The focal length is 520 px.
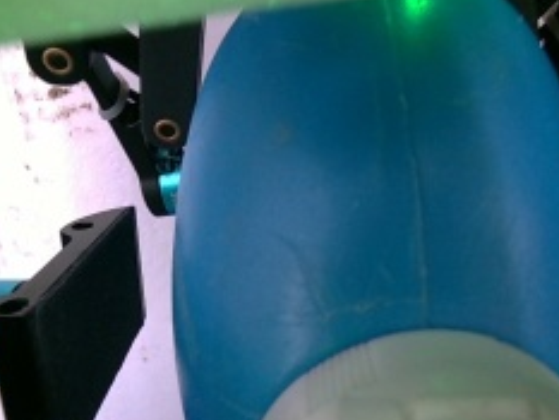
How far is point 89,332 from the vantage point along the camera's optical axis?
86 millimetres

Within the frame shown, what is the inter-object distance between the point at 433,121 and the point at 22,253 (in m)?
0.293

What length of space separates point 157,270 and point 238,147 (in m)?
0.249

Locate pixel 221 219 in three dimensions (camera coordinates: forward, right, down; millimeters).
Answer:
(57, -6, 1)

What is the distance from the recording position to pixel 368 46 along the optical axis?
0.180 ft

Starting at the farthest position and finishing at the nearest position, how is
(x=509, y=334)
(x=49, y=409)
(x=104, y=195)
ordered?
1. (x=104, y=195)
2. (x=49, y=409)
3. (x=509, y=334)

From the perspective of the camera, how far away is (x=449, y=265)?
0.174 ft

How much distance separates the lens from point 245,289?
5.5 cm

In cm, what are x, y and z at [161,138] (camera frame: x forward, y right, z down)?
(10.5, -2.3, -1.4)

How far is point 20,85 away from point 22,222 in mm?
74

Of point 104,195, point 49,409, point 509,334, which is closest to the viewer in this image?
point 509,334

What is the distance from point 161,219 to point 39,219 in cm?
6.9

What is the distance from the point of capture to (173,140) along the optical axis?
0.347 ft

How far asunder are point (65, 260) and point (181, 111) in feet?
0.120

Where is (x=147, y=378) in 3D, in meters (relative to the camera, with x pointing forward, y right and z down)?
(0.315, -0.080, 0.102)

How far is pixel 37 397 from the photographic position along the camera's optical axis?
7.3 centimetres

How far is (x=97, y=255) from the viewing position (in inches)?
3.56

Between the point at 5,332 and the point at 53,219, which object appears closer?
the point at 5,332

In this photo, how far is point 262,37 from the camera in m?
0.058

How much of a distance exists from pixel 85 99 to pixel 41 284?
212 millimetres

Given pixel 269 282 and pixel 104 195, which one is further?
pixel 104 195

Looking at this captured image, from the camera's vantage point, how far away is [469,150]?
2.10 inches

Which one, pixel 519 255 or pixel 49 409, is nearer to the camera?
pixel 519 255
